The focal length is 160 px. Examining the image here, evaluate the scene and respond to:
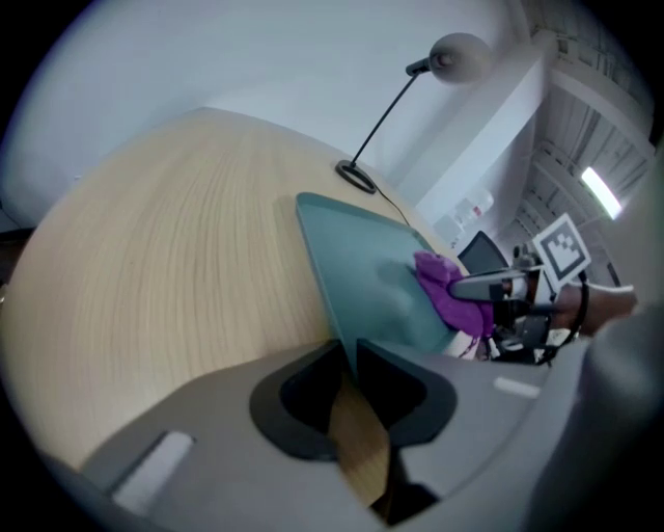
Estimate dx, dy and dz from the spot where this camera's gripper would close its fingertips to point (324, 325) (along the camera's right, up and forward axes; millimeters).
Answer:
(-15, 5, 7)

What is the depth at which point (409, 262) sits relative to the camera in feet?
0.838

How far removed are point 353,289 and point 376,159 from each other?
3.116 ft

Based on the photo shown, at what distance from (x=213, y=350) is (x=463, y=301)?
265 mm

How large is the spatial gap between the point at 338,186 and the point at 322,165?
109 millimetres

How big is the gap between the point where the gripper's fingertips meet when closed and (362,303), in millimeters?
50

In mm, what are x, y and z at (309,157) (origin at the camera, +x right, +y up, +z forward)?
(-63, 290, 374)

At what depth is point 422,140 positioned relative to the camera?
752 millimetres

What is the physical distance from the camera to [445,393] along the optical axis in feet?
0.137

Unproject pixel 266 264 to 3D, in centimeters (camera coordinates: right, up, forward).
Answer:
(-5.5, 0.0, 12.2)

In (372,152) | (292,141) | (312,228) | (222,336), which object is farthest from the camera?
(372,152)

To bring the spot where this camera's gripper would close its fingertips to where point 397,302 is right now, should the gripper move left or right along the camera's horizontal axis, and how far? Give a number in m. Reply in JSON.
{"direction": "right", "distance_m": 0.070}

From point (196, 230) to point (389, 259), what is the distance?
235 millimetres

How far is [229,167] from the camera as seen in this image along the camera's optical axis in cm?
17.6

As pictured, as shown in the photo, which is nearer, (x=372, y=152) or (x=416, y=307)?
(x=416, y=307)

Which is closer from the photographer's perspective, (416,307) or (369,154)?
(416,307)

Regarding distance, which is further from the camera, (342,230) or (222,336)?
(342,230)

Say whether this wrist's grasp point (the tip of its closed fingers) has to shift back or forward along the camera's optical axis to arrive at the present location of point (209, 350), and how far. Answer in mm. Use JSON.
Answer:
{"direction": "back", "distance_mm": 43}

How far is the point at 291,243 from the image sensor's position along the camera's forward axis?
0.151 meters

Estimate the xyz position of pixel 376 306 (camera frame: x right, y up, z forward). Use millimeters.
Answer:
(45, -44, 158)

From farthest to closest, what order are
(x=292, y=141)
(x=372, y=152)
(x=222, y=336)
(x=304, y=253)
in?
1. (x=372, y=152)
2. (x=292, y=141)
3. (x=304, y=253)
4. (x=222, y=336)

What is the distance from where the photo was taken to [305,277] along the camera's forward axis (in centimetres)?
13.6

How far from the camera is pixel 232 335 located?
79 millimetres

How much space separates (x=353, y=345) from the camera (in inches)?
5.02

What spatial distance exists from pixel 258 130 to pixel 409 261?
20.98 inches

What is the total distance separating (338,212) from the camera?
0.794ft

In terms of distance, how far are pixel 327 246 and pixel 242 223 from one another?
0.093m
